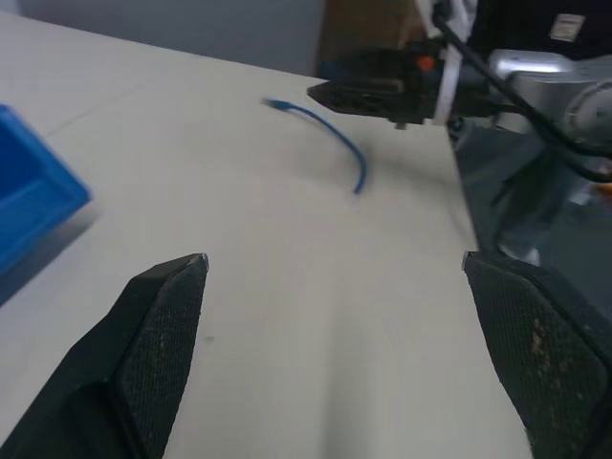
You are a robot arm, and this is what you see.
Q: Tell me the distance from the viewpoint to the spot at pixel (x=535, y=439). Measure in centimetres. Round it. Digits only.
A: 7
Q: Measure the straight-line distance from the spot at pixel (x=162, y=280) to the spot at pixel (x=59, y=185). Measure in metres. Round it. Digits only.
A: 0.19
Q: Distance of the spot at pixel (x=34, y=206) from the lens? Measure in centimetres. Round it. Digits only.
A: 21
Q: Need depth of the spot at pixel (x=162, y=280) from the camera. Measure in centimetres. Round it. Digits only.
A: 8
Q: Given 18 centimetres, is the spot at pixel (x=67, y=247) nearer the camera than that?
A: No
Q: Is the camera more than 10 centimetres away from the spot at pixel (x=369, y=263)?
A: Yes
